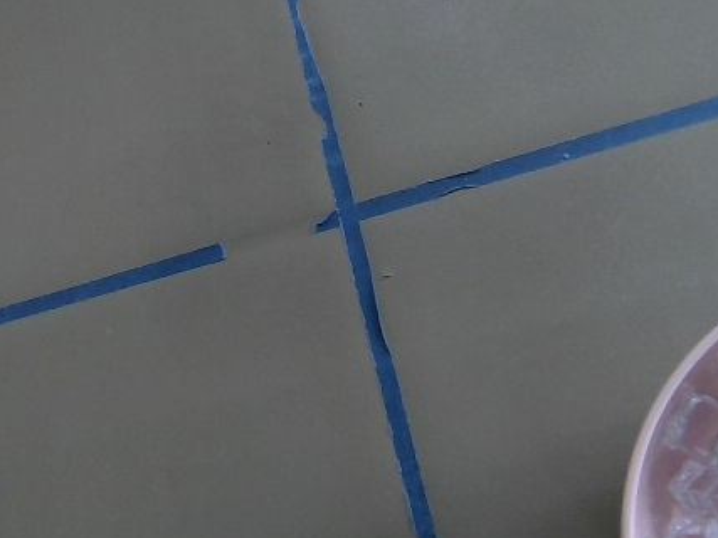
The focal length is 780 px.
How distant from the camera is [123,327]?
431 mm

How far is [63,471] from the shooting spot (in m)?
0.423

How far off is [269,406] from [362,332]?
0.063 m

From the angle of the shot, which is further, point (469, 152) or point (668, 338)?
point (469, 152)

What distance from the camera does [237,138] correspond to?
1.432 ft

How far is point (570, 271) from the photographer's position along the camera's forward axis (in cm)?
39.2

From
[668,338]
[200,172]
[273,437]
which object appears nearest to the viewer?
[668,338]

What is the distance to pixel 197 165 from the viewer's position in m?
0.438

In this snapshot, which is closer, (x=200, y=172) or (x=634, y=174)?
(x=634, y=174)

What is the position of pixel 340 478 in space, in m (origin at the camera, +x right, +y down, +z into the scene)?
(-0.010, 0.106, 0.395)

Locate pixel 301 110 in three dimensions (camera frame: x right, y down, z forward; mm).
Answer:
(-32, -89, 432)

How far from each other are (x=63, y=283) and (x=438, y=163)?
0.738 ft

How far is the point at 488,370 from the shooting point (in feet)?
1.282

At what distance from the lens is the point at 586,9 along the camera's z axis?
1.349 feet

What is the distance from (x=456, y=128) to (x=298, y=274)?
11.4cm

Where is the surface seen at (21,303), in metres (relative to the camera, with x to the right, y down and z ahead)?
(-0.199, 0.020, 0.445)

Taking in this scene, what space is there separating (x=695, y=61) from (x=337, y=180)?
187 millimetres

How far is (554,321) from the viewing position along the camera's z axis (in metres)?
0.389

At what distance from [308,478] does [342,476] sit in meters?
0.018

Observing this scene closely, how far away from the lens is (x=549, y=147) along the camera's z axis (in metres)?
0.404

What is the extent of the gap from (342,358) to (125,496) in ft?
0.463

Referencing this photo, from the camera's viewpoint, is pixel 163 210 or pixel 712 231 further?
pixel 163 210

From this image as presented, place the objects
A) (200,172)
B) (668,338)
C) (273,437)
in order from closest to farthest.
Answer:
(668,338) → (273,437) → (200,172)
